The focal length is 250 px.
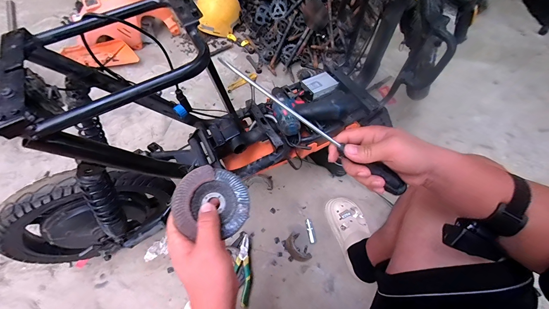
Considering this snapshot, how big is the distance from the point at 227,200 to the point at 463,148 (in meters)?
1.261

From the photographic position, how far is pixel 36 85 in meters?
0.360

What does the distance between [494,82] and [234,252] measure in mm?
1695

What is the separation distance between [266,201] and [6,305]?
34.68 inches

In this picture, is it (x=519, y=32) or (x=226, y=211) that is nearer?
(x=226, y=211)

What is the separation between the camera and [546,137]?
1216mm

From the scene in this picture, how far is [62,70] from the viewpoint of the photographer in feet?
1.449

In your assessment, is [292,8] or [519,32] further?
[519,32]

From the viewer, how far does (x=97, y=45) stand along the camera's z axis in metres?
1.185

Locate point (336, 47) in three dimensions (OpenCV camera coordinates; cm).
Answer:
(32.8, -56.7, 130.7)

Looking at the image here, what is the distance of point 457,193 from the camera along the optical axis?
1.069ft

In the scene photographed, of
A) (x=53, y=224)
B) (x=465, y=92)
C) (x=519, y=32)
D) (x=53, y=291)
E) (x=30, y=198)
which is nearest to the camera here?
(x=30, y=198)

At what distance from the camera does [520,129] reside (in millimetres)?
1237

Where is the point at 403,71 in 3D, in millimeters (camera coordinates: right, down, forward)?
(351, -227, 672)

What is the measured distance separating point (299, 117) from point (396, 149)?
12.7 centimetres

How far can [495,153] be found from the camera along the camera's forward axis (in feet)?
3.740

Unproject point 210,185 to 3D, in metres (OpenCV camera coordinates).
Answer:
(-0.082, 0.039, 0.315)

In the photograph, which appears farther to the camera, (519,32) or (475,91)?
(519,32)

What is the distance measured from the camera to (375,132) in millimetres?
332

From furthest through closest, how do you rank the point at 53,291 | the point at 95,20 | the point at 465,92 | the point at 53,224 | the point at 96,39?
the point at 465,92 > the point at 96,39 > the point at 53,291 > the point at 53,224 > the point at 95,20

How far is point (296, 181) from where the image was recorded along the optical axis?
0.949 meters

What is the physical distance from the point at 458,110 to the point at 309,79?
36.72 inches

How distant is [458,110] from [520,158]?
33.4 centimetres
